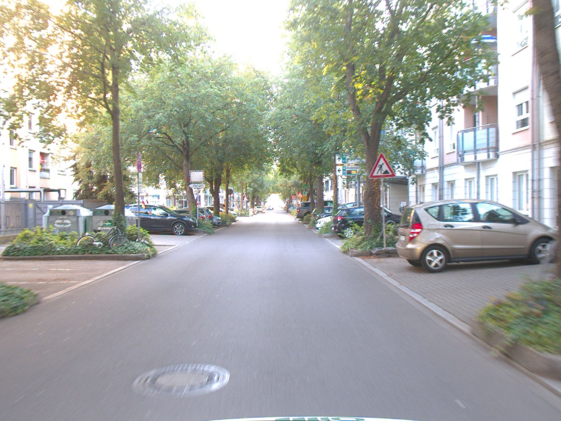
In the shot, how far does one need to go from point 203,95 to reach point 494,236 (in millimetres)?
19470

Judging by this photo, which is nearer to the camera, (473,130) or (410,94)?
(410,94)

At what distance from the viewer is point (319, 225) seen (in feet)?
109

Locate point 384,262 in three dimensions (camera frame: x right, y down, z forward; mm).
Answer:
(2938, 1390, 15921)

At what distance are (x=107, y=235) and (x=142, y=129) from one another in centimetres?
1163

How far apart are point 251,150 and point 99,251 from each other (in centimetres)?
2708

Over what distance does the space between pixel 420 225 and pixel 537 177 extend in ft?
29.3

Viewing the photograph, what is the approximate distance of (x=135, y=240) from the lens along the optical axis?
1907 centimetres

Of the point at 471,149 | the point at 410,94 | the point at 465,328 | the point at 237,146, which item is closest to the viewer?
the point at 465,328

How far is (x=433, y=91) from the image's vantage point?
19234 mm

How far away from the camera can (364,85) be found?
19.8 metres

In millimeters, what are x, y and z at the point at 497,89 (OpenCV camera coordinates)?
(9045, -4799, 23466)

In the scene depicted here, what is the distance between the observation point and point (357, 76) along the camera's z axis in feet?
53.4

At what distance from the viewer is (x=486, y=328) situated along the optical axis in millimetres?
6468

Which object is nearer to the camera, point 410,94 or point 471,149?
point 410,94

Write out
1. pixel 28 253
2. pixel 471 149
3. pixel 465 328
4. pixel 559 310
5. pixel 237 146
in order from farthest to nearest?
pixel 237 146, pixel 471 149, pixel 28 253, pixel 465 328, pixel 559 310

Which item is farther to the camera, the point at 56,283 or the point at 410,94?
the point at 410,94

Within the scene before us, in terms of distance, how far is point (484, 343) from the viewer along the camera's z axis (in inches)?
261

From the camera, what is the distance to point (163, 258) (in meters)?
18.7

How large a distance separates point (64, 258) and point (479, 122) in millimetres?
17987

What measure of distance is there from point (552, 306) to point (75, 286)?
9616 millimetres

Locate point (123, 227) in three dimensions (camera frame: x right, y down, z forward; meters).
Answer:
(-5.14, 0.52, 18.69)

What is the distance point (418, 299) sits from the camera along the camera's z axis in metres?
9.79
